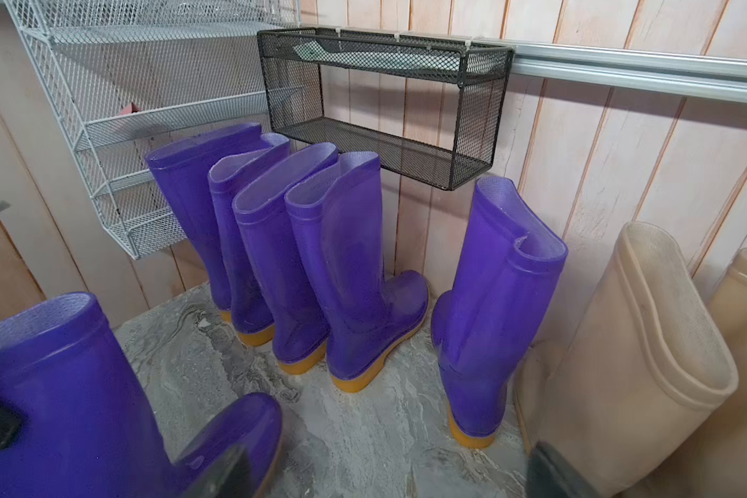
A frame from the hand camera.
Q1. From the camera, which is not to the right of the other, the end purple boot at pixel [374, 312] or the beige rain boot at pixel [646, 373]? Return JSON.
A1. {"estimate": "the end purple boot"}

Q2. If you stood in front of the camera, facing it, which way, left or right, would you turn your head to look straight at the beige rain boot at pixel [646, 373]? Return JSON.
A2. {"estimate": "left"}

Q3. Suppose the end purple boot at pixel [374, 312] and the beige rain boot at pixel [646, 373] traded spots. Would the end purple boot at pixel [374, 312] then be nearer the camera than the beige rain boot at pixel [646, 373]? Return JSON.
A3. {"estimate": "yes"}

Q4. For the beige rain boot at pixel [646, 373] and the end purple boot at pixel [374, 312] to be equally far from the camera by moving only the end purple boot at pixel [374, 312], should the end purple boot at pixel [374, 312] go toward the camera or away from the camera? Return JSON.
A4. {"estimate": "toward the camera"}

